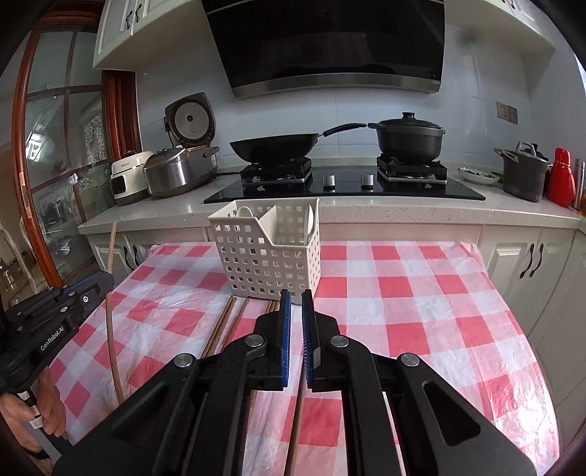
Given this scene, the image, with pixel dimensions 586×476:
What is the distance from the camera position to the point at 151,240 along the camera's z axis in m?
0.65

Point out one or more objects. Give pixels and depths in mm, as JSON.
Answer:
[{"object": "basket", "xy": [271, 256], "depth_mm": 315}, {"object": "chopstick", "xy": [297, 425], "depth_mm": 176}]

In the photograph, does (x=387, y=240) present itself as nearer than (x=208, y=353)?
No

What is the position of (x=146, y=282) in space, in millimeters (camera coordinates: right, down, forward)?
(-344, 94, 440)

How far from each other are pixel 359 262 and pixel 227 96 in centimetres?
101.4

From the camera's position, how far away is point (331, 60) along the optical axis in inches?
26.39

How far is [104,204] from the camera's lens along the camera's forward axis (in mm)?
1113

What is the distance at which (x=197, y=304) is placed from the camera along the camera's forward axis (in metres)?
0.37

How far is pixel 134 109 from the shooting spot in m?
0.97

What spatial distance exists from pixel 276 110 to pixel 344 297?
36.44 inches

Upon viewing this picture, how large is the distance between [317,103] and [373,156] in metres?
0.36

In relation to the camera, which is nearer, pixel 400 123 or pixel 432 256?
pixel 432 256

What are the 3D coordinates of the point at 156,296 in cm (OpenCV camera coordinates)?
(-28.0, 11.1, 39.1)

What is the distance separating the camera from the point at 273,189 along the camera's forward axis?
0.64 metres

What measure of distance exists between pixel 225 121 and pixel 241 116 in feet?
0.29

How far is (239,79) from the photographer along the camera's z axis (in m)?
0.76

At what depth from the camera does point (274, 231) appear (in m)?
0.37

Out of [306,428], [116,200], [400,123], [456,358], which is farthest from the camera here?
[116,200]
